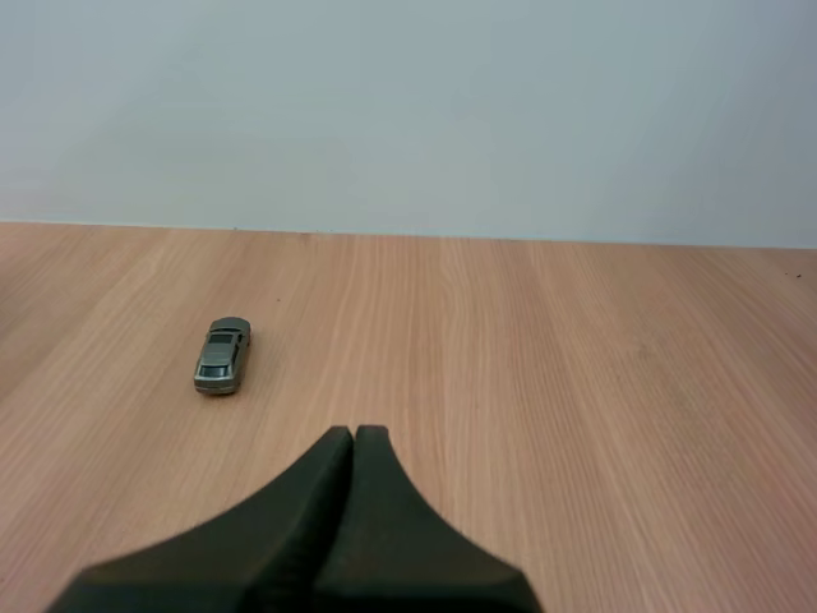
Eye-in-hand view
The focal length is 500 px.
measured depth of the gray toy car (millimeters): 294
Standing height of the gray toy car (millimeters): 22
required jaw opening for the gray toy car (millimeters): 27
